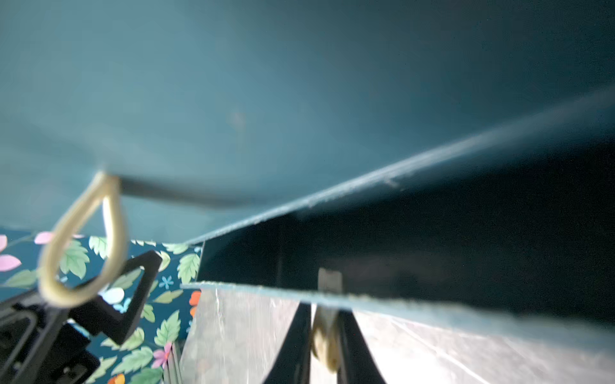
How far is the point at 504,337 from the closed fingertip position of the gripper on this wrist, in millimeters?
121

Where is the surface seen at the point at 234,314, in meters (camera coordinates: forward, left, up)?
(0.364, 0.130, -0.198)

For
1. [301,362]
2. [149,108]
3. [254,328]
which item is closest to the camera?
[149,108]

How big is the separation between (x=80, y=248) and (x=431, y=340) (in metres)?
0.646

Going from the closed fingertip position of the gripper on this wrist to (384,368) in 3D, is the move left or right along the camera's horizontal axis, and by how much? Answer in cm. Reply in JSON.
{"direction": "right", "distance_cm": 5.7}

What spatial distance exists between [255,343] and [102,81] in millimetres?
346

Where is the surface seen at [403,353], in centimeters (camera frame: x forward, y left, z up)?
(16.4, -7.0, -11.7)

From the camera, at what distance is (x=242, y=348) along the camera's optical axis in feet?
1.049

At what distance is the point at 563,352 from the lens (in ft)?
0.366

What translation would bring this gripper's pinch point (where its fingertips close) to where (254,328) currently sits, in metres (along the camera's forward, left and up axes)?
(0.217, 0.085, -0.139)

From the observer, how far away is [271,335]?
280 mm

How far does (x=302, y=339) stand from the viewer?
0.070 m

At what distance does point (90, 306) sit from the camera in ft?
0.643

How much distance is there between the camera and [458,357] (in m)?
0.140

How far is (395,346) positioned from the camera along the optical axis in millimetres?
169

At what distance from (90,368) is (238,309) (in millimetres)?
192

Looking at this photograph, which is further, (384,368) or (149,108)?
(384,368)

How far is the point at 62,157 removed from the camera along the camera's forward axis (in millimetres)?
47

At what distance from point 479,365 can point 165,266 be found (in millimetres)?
628

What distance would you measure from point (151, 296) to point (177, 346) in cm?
13.5

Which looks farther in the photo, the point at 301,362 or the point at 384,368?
the point at 384,368

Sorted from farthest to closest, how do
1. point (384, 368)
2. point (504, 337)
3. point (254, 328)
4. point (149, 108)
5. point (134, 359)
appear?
point (134, 359) > point (254, 328) > point (384, 368) > point (504, 337) > point (149, 108)

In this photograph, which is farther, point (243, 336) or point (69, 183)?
point (243, 336)

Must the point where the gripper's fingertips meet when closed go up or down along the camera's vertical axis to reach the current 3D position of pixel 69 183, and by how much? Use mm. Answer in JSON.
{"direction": "up", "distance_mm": 52}

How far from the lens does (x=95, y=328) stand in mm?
195

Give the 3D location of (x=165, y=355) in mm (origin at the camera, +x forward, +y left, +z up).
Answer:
(550, 377, -398)
